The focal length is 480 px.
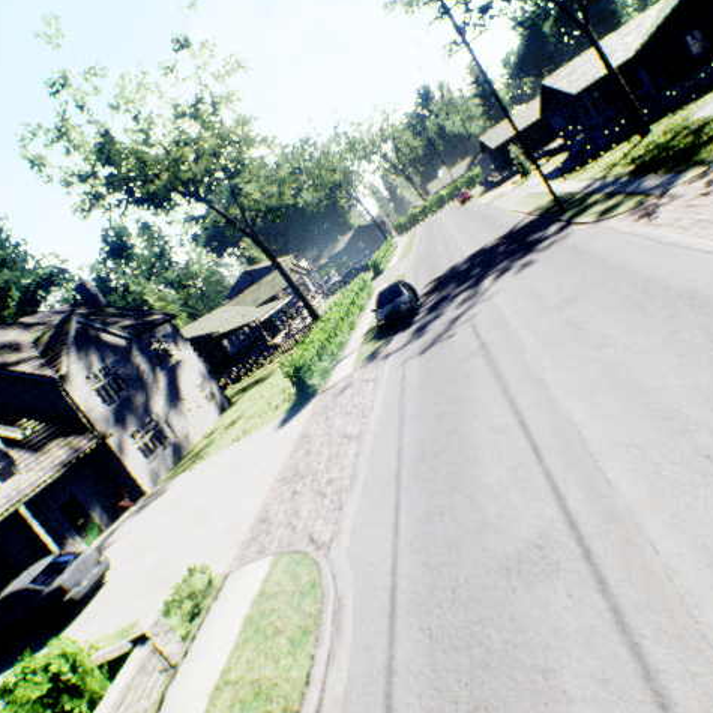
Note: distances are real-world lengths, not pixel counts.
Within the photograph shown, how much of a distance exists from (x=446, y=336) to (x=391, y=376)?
7.71 ft

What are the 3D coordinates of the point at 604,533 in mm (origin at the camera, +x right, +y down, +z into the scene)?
(2940, 2076, 5942)

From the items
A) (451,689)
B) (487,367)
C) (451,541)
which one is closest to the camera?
(451,689)

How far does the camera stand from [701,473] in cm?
584

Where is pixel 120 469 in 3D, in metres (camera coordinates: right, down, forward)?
(-11.02, 5.17, 22.81)

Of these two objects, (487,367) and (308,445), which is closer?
(487,367)

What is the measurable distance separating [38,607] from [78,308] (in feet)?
70.0

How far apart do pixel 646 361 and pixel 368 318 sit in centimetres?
2136

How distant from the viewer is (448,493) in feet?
28.1

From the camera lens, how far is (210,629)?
916 centimetres

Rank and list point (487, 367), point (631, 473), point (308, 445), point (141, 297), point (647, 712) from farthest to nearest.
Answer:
point (141, 297), point (308, 445), point (487, 367), point (631, 473), point (647, 712)

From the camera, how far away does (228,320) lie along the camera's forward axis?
4743cm

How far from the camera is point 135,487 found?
75.5ft

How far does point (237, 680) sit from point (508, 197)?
42843 mm

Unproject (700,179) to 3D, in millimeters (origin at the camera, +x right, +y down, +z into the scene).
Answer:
(10984, -5701, 15089)

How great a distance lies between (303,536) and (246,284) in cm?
7072

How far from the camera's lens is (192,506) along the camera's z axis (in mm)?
16965

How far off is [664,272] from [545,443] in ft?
19.2

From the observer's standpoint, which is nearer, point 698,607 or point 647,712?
point 647,712

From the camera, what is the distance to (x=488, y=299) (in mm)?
17594

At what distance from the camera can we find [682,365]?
7.73m

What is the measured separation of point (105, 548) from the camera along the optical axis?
62.2 feet
